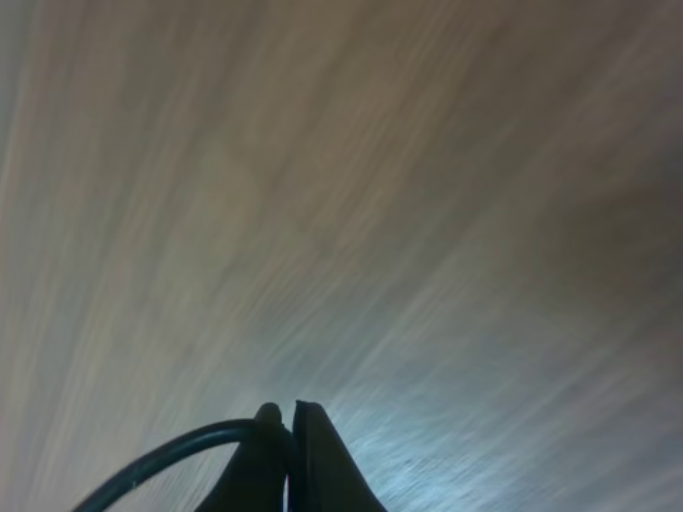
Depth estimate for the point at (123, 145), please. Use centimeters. about 26.7 cm
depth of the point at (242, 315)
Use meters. about 0.201 m
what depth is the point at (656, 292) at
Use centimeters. about 11.4 cm
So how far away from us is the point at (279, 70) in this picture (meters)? about 0.187 m
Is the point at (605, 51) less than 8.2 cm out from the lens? no
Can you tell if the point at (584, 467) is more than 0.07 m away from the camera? yes
